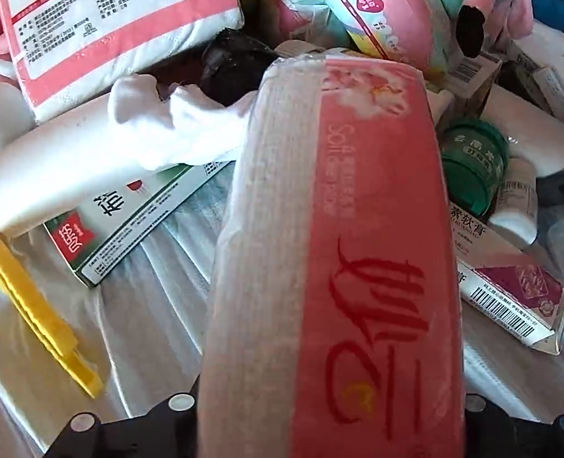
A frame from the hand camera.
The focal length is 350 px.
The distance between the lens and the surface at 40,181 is 4.9 inches.
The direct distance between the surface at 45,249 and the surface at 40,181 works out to 2.3 inches.
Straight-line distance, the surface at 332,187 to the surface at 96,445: 3.4 inches.
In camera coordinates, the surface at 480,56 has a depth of 7.3 inches.
